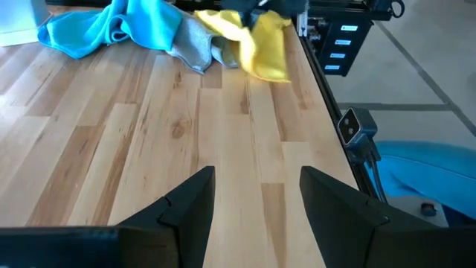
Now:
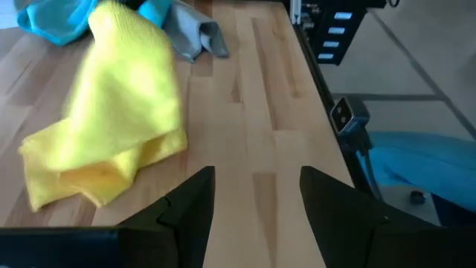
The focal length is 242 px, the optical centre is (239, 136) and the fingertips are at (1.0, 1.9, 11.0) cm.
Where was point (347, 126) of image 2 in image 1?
[355, 138]
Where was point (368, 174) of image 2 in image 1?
[376, 184]
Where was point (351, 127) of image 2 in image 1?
[358, 139]
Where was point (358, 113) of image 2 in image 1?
[366, 125]
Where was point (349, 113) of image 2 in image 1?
[357, 125]
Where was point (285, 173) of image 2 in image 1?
[293, 183]
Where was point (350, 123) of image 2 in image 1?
[358, 134]
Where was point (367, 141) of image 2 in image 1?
[375, 152]
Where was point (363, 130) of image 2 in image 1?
[370, 142]
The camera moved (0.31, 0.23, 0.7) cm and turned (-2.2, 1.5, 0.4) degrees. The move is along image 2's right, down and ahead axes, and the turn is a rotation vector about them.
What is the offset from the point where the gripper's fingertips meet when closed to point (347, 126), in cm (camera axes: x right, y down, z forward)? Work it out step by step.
In image 1: (355, 138)
Lens distortion: small
With the camera's turn undone = (355, 138) rotated by (2.2, -1.5, -0.4) degrees = (347, 128)
Shift in y = 128 - 126 = 2 px, too small to triangulate
Estimated depth: about 33.6 cm
Right of the camera = (x - centre x) * depth / focal length = (347 - 239) * 33.6 / 242 = 15.0 cm
Down from the camera = (y - centre y) * depth / focal length = (126 - 136) * 33.6 / 242 = -1.4 cm
Offset = (right, down, depth) - fingertips = (15.0, -1.4, 33.6) - (1.0, 1.9, 11.0) = (14.0, -3.3, 22.6) cm
Between the fingers? no
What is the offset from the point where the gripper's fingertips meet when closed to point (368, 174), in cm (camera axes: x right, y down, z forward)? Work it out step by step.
In image 1: (376, 184)
Lens distortion: small
With the camera's turn undone = (376, 184) rotated by (2.2, -1.5, -0.4) degrees = (367, 173)
Shift in x = 367 - 368 = -1 px, too small to triangulate
Estimated depth: about 31.9 cm
Right of the camera = (x - centre x) * depth / focal length = (368 - 239) * 31.9 / 242 = 17.0 cm
Down from the camera = (y - centre y) * depth / focal length = (174 - 136) * 31.9 / 242 = 5.0 cm
Offset = (right, down, depth) - fingertips = (17.0, 5.0, 31.9) - (1.0, 1.9, 11.0) = (16.0, 3.1, 20.9) cm
Between the fingers? no
